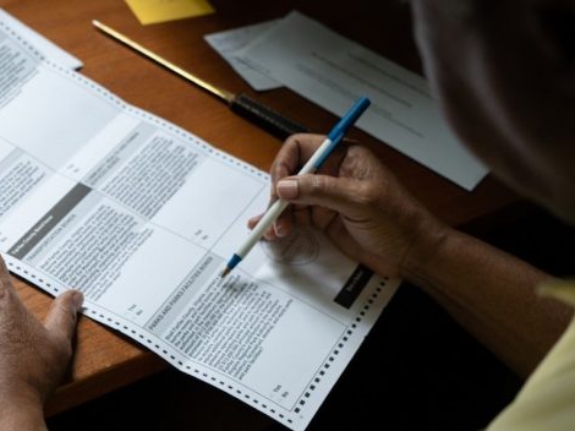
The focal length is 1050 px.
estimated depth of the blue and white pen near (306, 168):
670 mm.
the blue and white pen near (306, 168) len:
147 mm.
